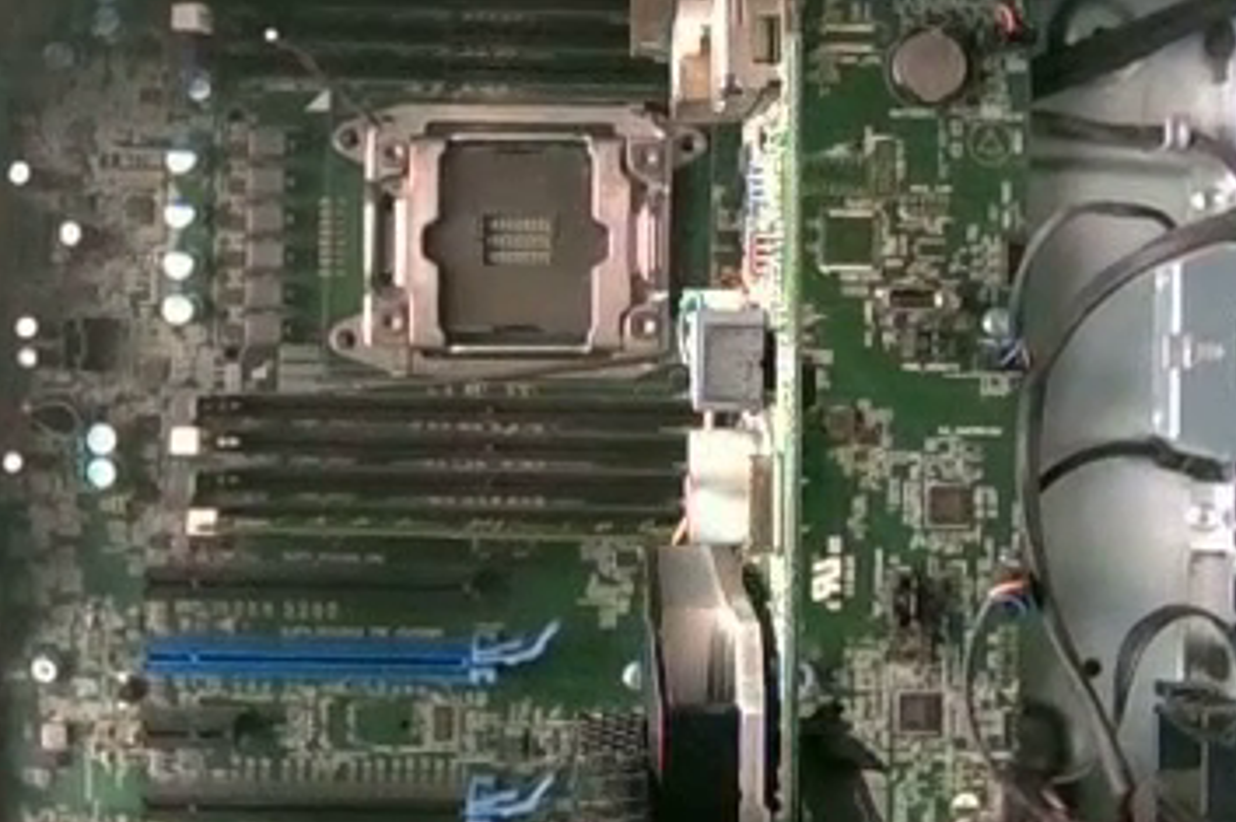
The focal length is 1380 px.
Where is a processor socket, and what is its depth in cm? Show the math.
Location: (512, 218)
Edges: (365, 239), (667, 239)
Apparent size = 667 - 365 = 302 px
Actual size ≈ 8.3 cm
Distance = focal length * actual size / apparent size = 1380 * 8.3 / 302 = 37.9 cm
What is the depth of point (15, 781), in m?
0.382
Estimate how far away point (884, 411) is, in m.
0.387
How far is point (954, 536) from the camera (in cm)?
38.7
